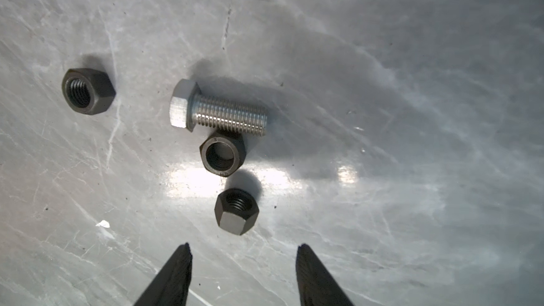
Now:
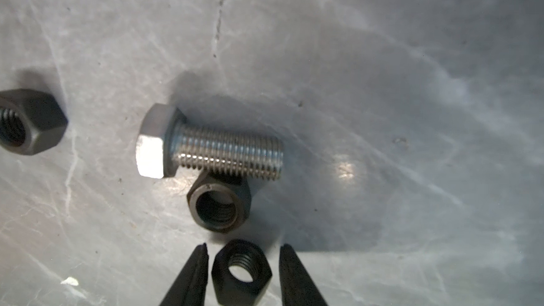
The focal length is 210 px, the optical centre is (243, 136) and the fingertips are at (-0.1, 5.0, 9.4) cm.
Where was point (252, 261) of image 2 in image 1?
[245, 203]
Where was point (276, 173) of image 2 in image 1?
[262, 131]
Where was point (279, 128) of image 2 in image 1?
[267, 101]
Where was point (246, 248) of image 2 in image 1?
[240, 194]
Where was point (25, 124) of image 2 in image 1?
[90, 91]
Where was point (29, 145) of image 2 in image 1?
[91, 107]
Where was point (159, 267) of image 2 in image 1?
[174, 211]
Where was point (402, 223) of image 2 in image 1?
[356, 177]
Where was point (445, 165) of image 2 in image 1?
[384, 132]
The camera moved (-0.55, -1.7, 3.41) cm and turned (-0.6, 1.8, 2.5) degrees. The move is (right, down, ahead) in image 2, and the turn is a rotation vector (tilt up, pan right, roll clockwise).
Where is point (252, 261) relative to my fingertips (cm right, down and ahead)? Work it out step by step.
Same point in image 1: (245, 203)
Lens distortion: small
Without the rotation = (245, 203) rotated by (0.6, -1.8, -2.5) degrees = (241, 201)
Shift in y = 201 - 261 = -60 px
Pixels from centre = 201 - 136 = 65 px
Depth = (focal length * move down - pixels from centre * move ahead) / shift = (210 * (-1.7) - 65 * 3.41) / (-60) = (-357 - 221.65) / (-60) = -578.65 / (-60) = 9.6 cm
Right of the camera ≈ 0.4 cm
Down from the camera ≈ 5.4 cm
From the fingertips = (right, down, depth) - fingertips = (0.4, 5.4, 9.6) - (-0.1, 5.0, 9.4) = (0.5, 0.4, 0.2) cm
Between the fingers? yes
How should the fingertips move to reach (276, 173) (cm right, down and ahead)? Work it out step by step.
Same point in image 1: (262, 131)
Lens distortion: small
Without the rotation = (262, 131) rotated by (0.6, -1.8, -2.5) degrees = (255, 128)
Shift in y = 128 - 173 = -45 px
Pixels from centre = 128 - 136 = -8 px
Depth = (focal length * move down - pixels from centre * move ahead) / shift = (210 * (-1.7) - (-8) * 3.41) / (-45) = (-357 - (-27.28)) / (-45) = -329.72 / (-45) = 7.3 cm
Right of the camera = (x - centre x) * depth / focal length = (276 - 243) * 7.3 / 210 = 1.1 cm
Down from the camera = (y - centre y) * depth / focal length = (173 - 136) * 7.3 / 210 = 1.3 cm
From the fingertips = (right, down, depth) - fingertips = (1.1, 1.3, 7.3) - (-0.1, 5.0, 9.4) = (1.2, -3.7, -2.1) cm
Between the fingers? no
